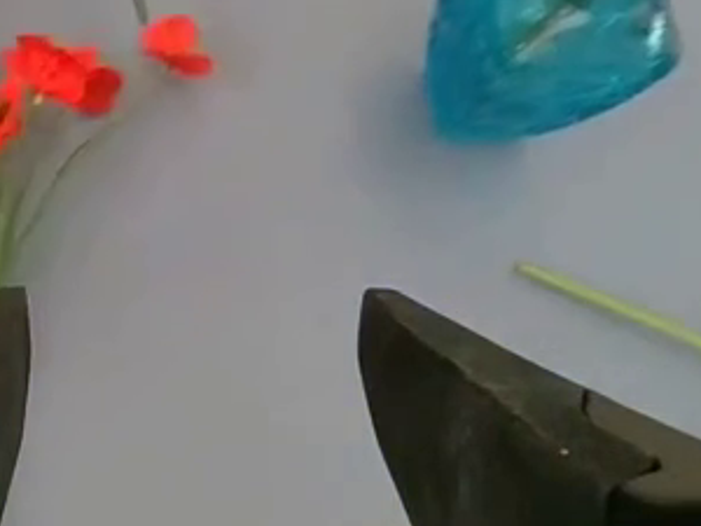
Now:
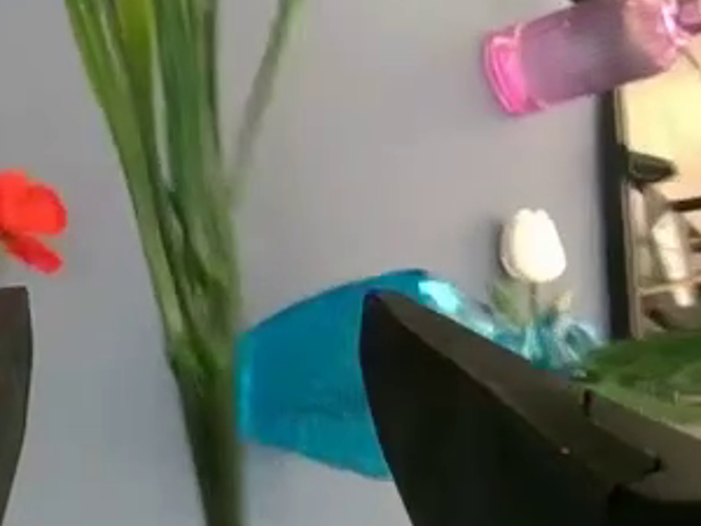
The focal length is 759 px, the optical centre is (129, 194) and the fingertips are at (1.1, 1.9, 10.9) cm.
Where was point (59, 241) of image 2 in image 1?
[206, 46]
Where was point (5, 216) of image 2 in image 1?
[163, 47]
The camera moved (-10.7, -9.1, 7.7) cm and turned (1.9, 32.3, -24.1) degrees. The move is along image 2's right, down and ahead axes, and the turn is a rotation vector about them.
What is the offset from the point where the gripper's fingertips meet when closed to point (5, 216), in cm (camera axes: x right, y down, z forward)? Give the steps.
Match in image 1: (163, 47)
Lens distortion: small
Corrected for the turn = (163, 47) rotated by (-1.9, -32.3, 24.1) degrees = (-224, -11)
Shift in x = -224 - 5 = -229 px
Pixels from centre = -224 - 129 = -353 px
Depth = (focal length × move right - pixels from centre × move ahead) / shift = (759 × (-10.7) - (-353) × 7.7) / (-229) = (-8121.3 - (-2718.1)) / (-229) = -5403.2 / (-229) = 23.6 cm
Right of the camera = (x - centre x) × depth / focal length = (5 - 129) × 23.6 / 759 = -3.9 cm
Down from the camera = (y - centre y) × depth / focal length = (216 - 194) × 23.6 / 759 = 0.7 cm
Offset = (right, down, depth) - fingertips = (-3.9, 0.7, 23.6) - (1.1, 1.9, 10.9) = (-5.0, -1.2, 12.7) cm
Between the fingers? no
